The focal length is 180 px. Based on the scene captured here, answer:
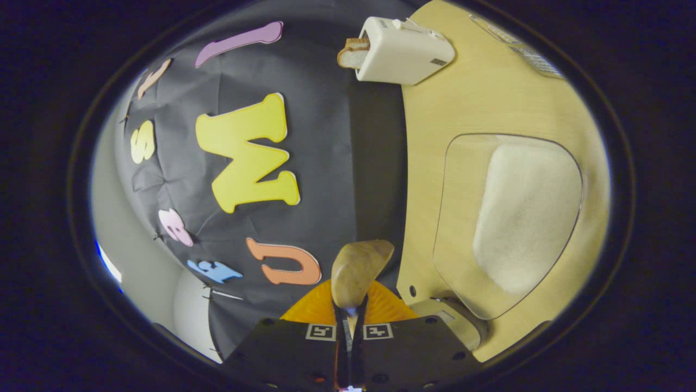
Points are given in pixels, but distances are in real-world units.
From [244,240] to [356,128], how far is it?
0.596 m

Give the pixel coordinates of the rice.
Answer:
(527, 212)

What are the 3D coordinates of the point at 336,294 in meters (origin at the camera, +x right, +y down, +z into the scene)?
(-0.004, 0.056, 0.097)

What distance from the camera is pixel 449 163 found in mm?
350

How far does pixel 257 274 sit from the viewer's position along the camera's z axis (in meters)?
0.721

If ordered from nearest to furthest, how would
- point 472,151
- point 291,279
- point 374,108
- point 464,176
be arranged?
1. point 472,151
2. point 464,176
3. point 374,108
4. point 291,279

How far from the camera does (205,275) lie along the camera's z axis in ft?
2.414

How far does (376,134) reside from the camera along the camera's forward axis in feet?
1.502

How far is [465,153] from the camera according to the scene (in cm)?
29.4

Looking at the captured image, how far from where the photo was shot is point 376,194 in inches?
22.24

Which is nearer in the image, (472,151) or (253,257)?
(472,151)

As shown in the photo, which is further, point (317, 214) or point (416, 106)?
point (317, 214)

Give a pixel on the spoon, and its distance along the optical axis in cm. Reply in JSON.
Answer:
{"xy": [359, 269], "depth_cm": 9.9}

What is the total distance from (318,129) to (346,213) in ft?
0.999

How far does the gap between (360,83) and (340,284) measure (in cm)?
51.7

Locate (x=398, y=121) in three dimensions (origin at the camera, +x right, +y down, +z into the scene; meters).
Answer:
(0.162, -0.304, 0.450)

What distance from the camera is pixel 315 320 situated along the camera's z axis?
0.079 meters

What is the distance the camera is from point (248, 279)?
746 millimetres

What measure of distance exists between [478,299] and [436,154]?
411 millimetres
